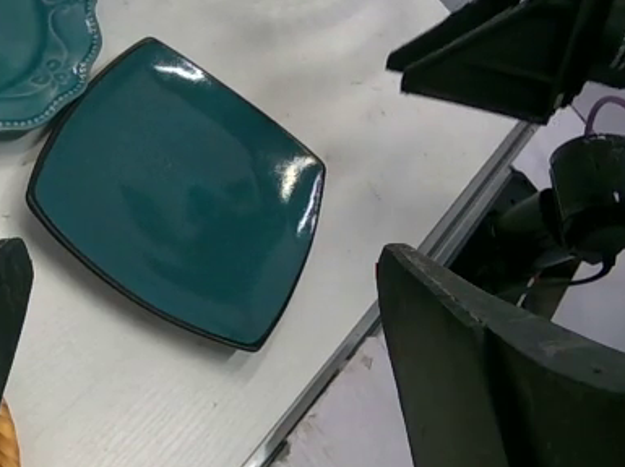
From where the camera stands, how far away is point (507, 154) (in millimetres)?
681

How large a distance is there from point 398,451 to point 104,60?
33.9 cm

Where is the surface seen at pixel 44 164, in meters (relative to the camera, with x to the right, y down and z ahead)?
(-0.156, -0.040, 0.353)

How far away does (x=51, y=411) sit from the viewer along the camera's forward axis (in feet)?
1.076

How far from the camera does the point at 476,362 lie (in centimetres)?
9.6

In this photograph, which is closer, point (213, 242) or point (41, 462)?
point (41, 462)

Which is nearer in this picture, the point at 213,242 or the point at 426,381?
the point at 426,381

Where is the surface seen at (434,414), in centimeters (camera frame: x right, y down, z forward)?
(2.1, 3.1, 11.6)

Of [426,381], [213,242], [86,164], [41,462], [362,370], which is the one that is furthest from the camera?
[362,370]

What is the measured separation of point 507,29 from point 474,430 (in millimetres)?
292

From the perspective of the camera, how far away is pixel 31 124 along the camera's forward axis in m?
0.356

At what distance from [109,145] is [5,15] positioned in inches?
4.54

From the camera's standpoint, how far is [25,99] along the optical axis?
1.192 feet

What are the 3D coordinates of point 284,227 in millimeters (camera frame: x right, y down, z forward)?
(-20, -4, 446)

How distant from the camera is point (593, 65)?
1.177ft

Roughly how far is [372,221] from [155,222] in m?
0.203

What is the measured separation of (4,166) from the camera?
0.359 m

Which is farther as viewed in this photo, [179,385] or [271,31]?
[271,31]

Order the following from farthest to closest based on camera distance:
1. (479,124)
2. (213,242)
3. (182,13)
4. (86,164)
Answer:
(479,124), (182,13), (213,242), (86,164)

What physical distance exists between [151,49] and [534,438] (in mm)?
407

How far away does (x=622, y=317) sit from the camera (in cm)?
69.5

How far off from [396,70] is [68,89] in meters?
0.225

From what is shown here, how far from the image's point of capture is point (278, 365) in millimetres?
424
